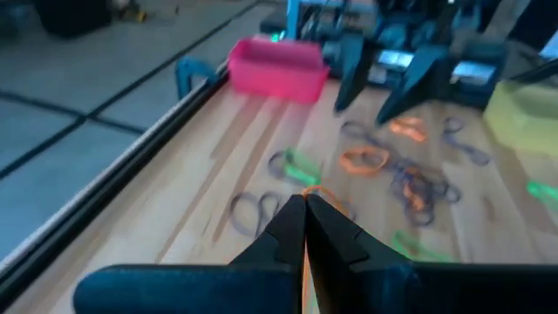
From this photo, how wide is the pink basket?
Approx. 17.8 cm
